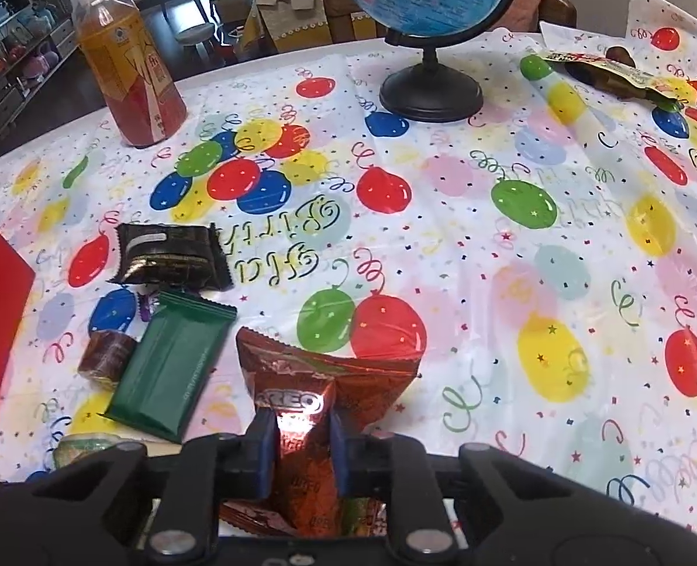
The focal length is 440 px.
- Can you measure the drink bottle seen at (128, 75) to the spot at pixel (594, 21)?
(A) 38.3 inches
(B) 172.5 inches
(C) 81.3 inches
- A
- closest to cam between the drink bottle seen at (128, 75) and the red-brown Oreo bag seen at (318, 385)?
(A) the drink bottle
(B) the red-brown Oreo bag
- B
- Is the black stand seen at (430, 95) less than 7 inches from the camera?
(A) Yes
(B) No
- B
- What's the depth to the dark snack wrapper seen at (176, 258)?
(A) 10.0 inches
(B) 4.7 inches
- A
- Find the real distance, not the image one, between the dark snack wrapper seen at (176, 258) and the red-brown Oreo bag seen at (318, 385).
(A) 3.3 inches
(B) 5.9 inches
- B
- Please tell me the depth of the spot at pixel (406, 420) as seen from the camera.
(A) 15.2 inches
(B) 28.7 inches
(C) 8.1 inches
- C
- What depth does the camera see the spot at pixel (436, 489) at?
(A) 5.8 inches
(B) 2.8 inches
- B
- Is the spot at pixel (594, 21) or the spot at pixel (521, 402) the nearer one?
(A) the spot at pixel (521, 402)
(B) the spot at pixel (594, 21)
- A
